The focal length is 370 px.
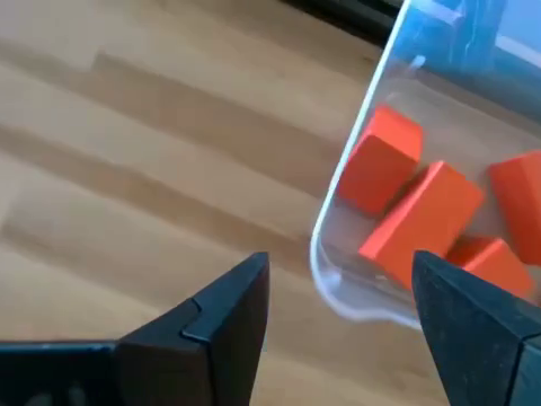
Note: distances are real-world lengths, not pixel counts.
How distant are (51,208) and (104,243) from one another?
0.110 ft

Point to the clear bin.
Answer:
(337, 238)

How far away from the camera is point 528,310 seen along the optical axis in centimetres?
6.4

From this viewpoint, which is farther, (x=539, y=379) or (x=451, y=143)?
(x=451, y=143)

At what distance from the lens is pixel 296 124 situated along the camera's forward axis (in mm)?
211

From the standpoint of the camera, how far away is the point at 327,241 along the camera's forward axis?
206 mm

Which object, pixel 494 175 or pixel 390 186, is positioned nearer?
pixel 390 186

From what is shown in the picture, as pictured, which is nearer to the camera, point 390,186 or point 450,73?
point 390,186

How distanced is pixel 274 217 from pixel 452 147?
114 millimetres

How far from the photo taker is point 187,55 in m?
0.214

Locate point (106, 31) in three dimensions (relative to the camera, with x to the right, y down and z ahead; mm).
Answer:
(-91, -96, 215)

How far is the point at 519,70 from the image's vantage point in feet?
0.594

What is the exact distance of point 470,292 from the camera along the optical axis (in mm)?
73

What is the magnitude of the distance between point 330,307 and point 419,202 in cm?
7.7

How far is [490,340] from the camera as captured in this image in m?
0.064

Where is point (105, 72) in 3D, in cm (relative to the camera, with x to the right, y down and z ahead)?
(-9.1, -7.2, 21.3)

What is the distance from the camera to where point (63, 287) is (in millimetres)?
204

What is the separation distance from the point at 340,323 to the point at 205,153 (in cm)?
12.1
